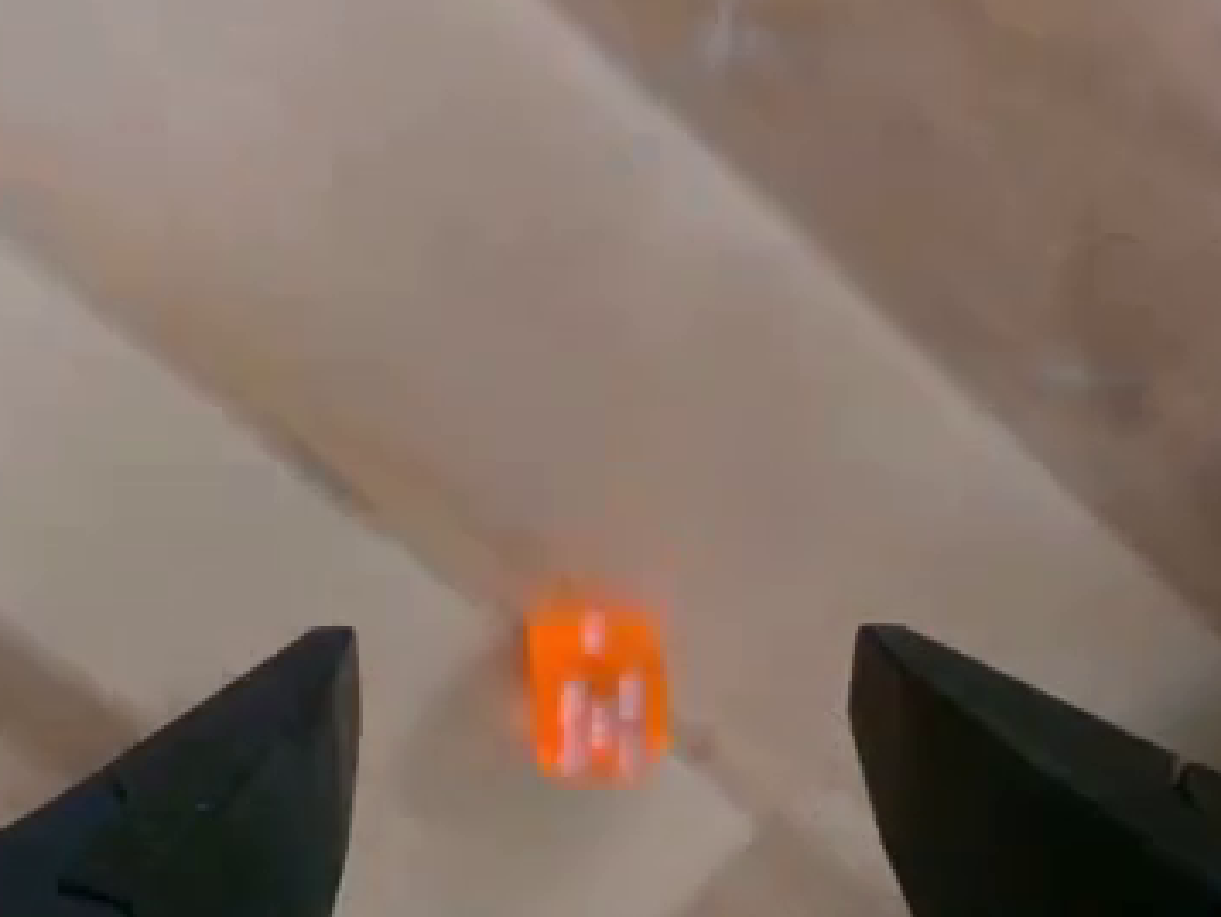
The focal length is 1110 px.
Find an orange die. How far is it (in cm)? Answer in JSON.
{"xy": [600, 699], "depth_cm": 12.9}
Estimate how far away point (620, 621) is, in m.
0.132
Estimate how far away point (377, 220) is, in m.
0.116
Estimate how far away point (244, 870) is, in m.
0.072
